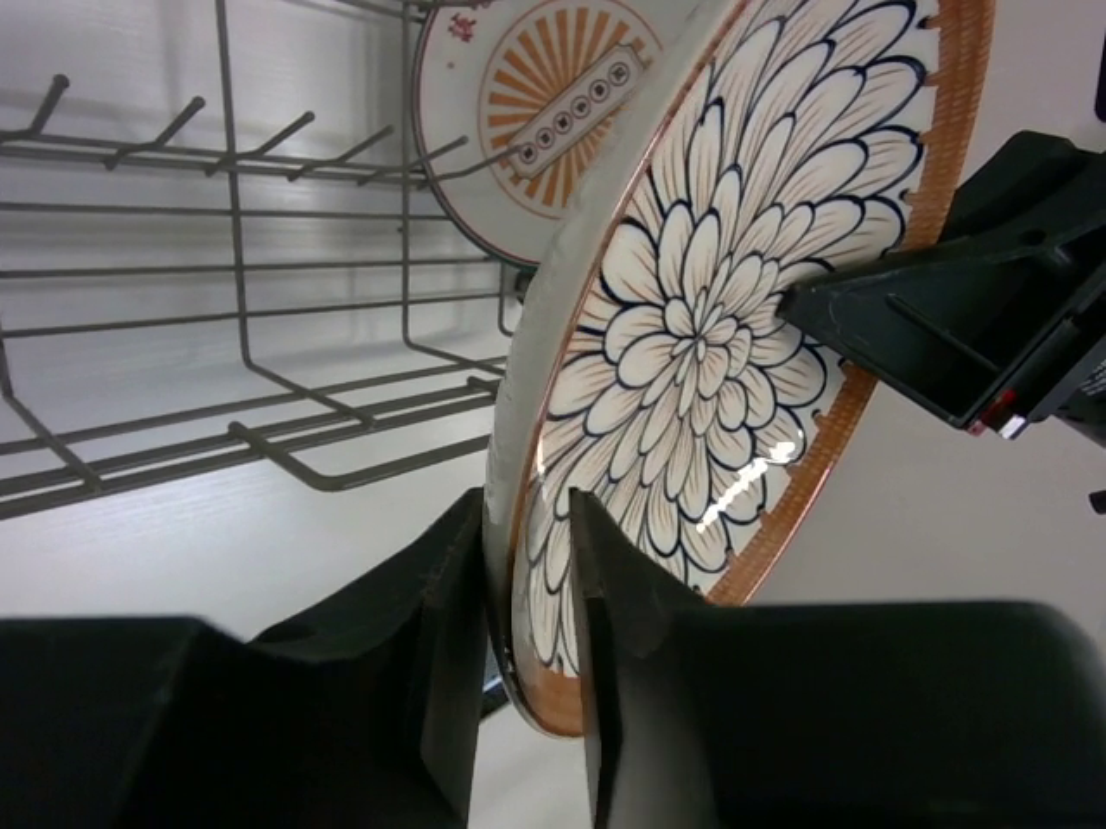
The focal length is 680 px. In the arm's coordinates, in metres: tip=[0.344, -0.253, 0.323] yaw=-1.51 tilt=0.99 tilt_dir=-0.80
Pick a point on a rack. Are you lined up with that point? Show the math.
Rack: pixel (78, 479)
Going straight down, the gripper lands at: (85, 341)
Error right in the image ~ -0.044 m
Error up in the image ~ -0.028 m
Image right, in the arm's axes = (cos(yaw), sin(yaw)) = (cos(-1.51), sin(-1.51)) = (0.061, -0.998)
Image up, in the arm's axes = (-sin(yaw), cos(yaw)) = (0.998, 0.061)
Move = error right * image right + error up * image up = -0.044 * (0.061, -0.998) + (-0.028) * (0.998, 0.061) = (-0.031, 0.042) m
Goal = tip + move = (0.344, -0.253) + (-0.031, 0.042) = (0.313, -0.211) m
Distance to move = sqrt((-0.031)**2 + 0.042**2) = 0.052 m
Lined up (within 0.02 m)? 0.052 >= 0.02, so no
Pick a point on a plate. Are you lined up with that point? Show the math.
Plate: pixel (788, 147)
Going straight down, the gripper lands at: (85, 341)
Error right in the image ~ 0.087 m
Error up in the image ~ 0.077 m
Image right, in the arm's axes = (cos(yaw), sin(yaw)) = (cos(-1.51), sin(-1.51)) = (0.061, -0.998)
Image up, in the arm's axes = (-sin(yaw), cos(yaw)) = (0.998, 0.061)
Move = error right * image right + error up * image up = 0.087 * (0.061, -0.998) + 0.077 * (0.998, 0.061) = (0.082, -0.082) m
Goal = tip + move = (0.344, -0.253) + (0.082, -0.082) = (0.426, -0.335) m
Distance to move = sqrt(0.082**2 + (-0.082)**2) = 0.116 m
Lined up (within 0.02 m)? 0.116 >= 0.02, so no
